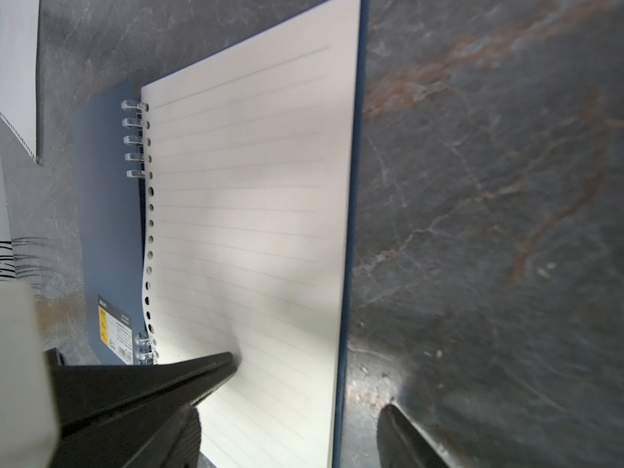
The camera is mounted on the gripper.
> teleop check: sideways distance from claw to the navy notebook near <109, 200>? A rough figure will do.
left: 15 cm
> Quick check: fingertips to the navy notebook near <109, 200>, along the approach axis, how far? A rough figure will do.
17 cm
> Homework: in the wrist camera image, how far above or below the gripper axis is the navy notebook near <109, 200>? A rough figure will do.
up: 2 cm
